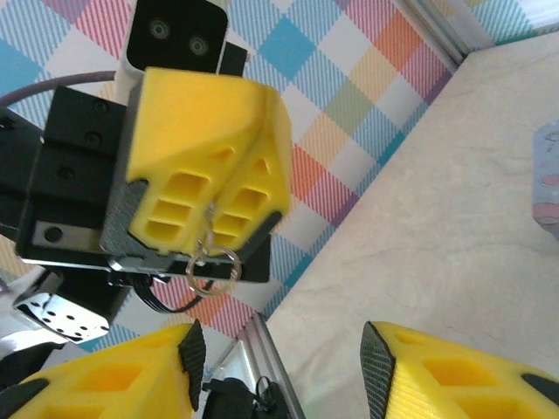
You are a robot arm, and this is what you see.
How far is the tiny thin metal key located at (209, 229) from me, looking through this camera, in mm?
About 109 millimetres
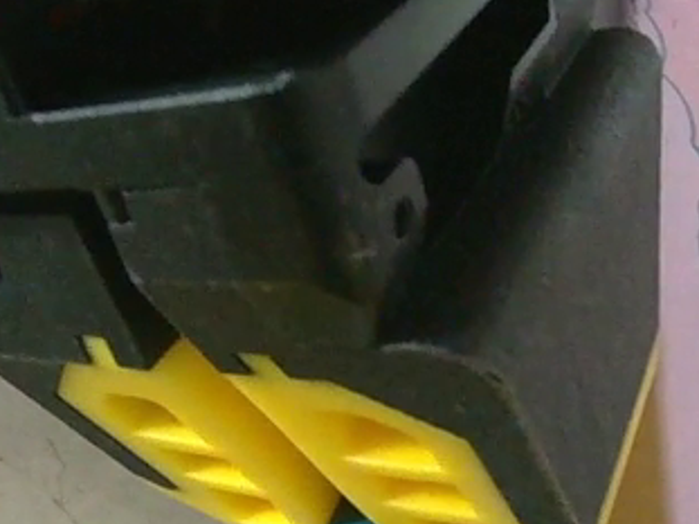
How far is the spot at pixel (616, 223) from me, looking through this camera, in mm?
About 84 millimetres
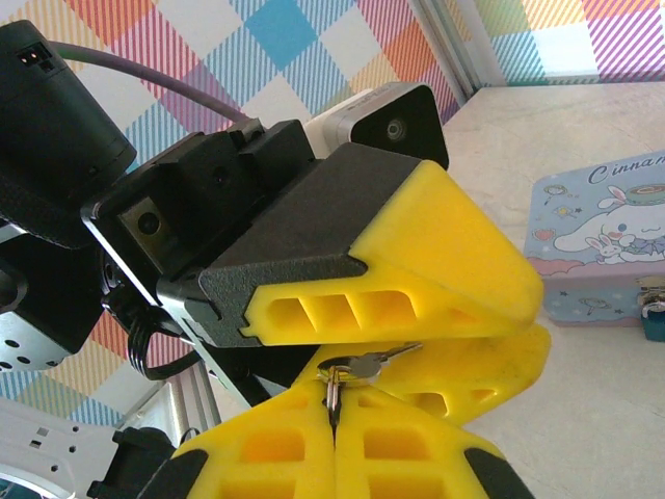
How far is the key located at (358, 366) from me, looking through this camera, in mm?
About 98 millimetres
